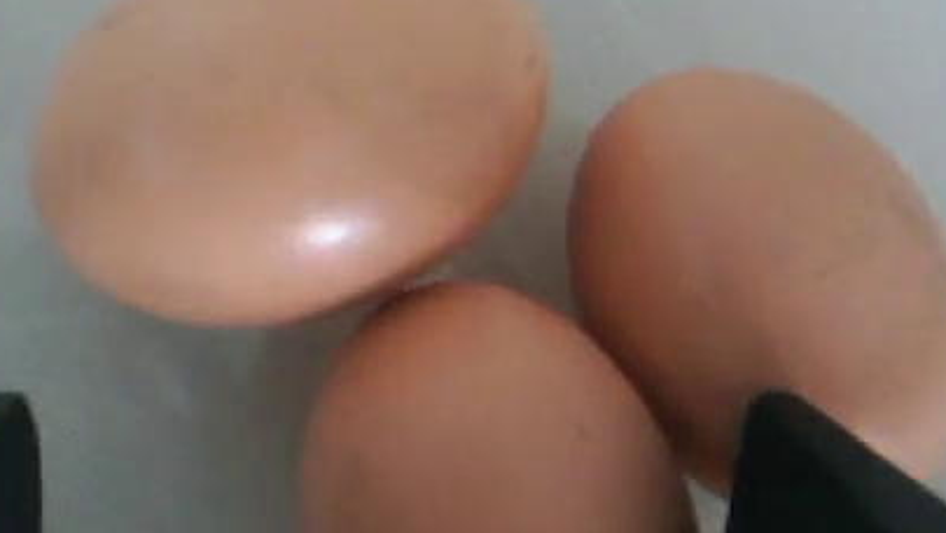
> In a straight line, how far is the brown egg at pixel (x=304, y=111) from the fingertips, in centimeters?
approximately 4.0 cm
